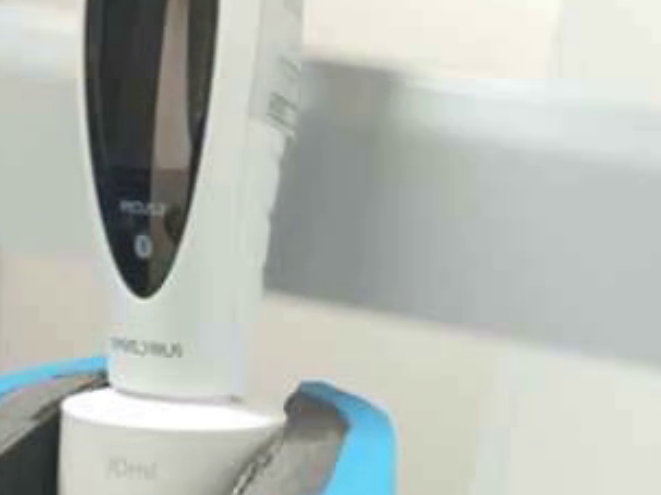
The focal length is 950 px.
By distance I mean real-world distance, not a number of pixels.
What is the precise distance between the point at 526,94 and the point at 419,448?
0.85m

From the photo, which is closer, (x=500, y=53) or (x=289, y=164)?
(x=289, y=164)

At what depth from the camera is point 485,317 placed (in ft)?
0.59

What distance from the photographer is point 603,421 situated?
1.131ft

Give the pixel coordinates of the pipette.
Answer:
(251, 103)

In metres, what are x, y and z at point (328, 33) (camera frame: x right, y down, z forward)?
(0.000, -0.207, 0.958)

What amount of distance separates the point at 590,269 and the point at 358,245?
4.5cm

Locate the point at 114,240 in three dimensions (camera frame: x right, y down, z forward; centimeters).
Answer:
(-2.6, -0.1, 12.2)

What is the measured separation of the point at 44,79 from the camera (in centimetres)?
20.7

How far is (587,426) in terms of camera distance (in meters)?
0.35

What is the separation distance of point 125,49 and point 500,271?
0.09m

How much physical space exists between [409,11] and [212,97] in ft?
2.77

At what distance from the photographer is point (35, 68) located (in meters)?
0.21

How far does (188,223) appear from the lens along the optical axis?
0.12 metres

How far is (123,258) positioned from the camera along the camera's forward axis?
0.399ft

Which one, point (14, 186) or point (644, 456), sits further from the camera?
point (644, 456)

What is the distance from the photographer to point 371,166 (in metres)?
0.19
